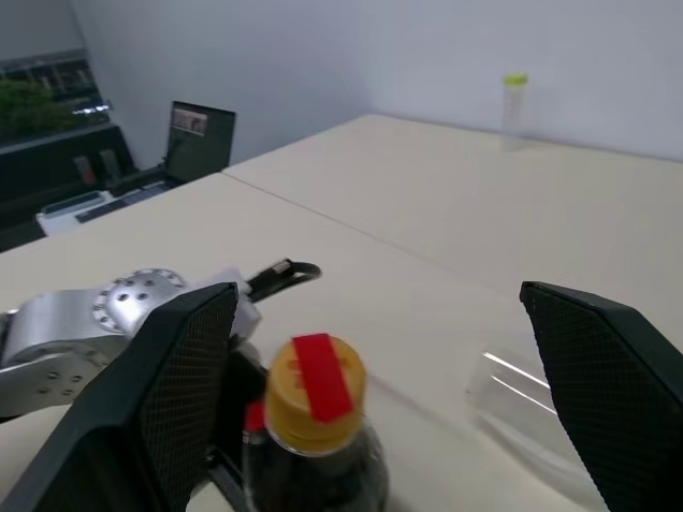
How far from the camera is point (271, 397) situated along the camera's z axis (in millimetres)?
120

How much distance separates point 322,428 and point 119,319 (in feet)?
0.555

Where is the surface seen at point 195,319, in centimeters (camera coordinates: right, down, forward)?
(-2.7, 1.2, 7.7)

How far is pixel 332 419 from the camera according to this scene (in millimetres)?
111

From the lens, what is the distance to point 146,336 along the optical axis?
70 mm

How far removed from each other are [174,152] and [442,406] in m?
1.012

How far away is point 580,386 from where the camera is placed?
0.080m

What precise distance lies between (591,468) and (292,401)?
69 mm

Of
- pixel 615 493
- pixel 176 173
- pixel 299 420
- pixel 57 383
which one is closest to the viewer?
pixel 615 493

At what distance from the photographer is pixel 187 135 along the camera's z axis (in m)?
1.043

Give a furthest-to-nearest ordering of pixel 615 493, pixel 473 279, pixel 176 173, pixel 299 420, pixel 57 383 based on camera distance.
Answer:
1. pixel 176 173
2. pixel 473 279
3. pixel 57 383
4. pixel 299 420
5. pixel 615 493

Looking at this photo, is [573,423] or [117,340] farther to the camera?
[117,340]

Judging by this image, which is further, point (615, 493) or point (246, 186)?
point (246, 186)

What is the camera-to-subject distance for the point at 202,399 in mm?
78

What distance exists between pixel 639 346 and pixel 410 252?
0.398m

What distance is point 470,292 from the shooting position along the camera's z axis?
1.296 ft

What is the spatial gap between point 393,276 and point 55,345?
29.6cm

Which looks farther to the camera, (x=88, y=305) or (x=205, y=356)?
(x=88, y=305)

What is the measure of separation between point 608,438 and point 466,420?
0.229 metres

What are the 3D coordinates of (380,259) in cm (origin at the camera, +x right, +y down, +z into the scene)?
(4.3, 0.4, 46.1)

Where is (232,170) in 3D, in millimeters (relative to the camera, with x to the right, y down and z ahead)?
(-197, -156, 763)

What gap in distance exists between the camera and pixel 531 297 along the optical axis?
0.328 feet

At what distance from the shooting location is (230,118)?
3.055 feet
